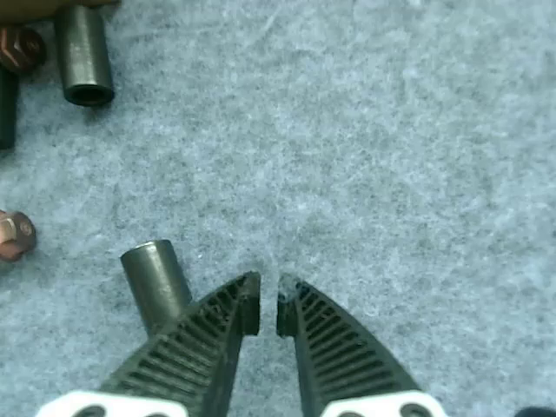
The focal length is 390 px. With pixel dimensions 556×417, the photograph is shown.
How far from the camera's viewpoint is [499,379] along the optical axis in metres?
0.126

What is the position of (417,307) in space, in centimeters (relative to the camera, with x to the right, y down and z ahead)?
(4.4, 3.4, 13.3)

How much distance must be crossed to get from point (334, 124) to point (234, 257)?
0.203ft

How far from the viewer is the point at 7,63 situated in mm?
157

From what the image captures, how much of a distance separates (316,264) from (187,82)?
88 mm

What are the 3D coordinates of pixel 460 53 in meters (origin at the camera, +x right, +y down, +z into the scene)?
(0.063, -0.057, 0.144)

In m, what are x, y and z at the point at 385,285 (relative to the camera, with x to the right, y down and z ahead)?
(0.034, 0.026, 0.136)

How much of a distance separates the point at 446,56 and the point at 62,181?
157mm

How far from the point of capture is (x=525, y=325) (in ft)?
0.420

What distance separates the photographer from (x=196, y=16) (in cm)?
16.1

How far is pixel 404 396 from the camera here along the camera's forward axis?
7.5 cm

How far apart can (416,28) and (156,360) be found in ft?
0.463

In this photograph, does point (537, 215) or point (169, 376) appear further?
point (537, 215)

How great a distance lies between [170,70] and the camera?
159 millimetres

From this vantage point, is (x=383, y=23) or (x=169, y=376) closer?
(x=169, y=376)

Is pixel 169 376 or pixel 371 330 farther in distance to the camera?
pixel 371 330

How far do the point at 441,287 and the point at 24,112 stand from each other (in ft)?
0.590

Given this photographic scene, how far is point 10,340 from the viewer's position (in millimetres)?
151

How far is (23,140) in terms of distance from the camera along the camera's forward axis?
16.4cm

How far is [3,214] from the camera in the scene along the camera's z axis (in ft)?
0.478
